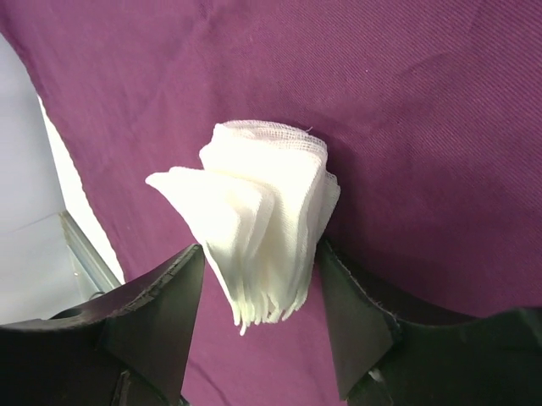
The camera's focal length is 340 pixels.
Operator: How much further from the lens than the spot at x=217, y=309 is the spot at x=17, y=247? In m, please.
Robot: 0.316m
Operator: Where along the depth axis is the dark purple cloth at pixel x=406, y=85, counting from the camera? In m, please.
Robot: 0.096m
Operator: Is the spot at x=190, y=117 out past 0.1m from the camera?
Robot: yep
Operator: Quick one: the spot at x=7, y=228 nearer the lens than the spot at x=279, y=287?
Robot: nope
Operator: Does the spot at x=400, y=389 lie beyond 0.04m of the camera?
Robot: yep
